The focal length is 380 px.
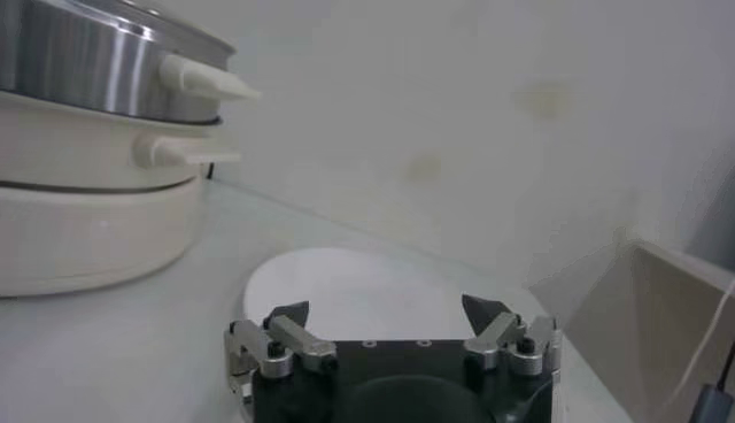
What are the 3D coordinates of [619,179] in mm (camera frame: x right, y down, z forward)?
(427, -62, 651)

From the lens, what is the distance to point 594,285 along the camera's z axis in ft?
2.295

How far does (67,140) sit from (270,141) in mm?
423

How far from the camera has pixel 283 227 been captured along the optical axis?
0.581m

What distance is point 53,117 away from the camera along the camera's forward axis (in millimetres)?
239

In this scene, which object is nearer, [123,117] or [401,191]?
[123,117]

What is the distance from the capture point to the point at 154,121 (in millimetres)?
281

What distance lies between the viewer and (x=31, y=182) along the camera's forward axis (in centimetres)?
24.9

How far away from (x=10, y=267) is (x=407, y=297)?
1.201ft

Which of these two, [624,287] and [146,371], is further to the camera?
[624,287]

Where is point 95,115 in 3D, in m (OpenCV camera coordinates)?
(-0.183, -0.066, 0.250)

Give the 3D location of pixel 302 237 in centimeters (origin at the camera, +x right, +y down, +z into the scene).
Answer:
(-10.4, 3.2, 57.1)

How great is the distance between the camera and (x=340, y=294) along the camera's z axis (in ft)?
1.390

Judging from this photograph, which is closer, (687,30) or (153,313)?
(153,313)

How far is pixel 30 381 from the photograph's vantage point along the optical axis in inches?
8.72

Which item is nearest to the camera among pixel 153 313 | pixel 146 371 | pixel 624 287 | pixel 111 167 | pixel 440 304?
pixel 146 371

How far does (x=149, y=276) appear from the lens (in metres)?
0.355

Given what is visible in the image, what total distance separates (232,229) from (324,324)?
0.766 feet

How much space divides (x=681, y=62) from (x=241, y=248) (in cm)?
72.7

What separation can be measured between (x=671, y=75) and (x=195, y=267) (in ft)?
2.469

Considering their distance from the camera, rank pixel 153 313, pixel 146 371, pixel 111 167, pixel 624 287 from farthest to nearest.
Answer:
1. pixel 624 287
2. pixel 153 313
3. pixel 111 167
4. pixel 146 371

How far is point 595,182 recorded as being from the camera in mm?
655

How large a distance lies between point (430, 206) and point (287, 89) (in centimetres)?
31.7
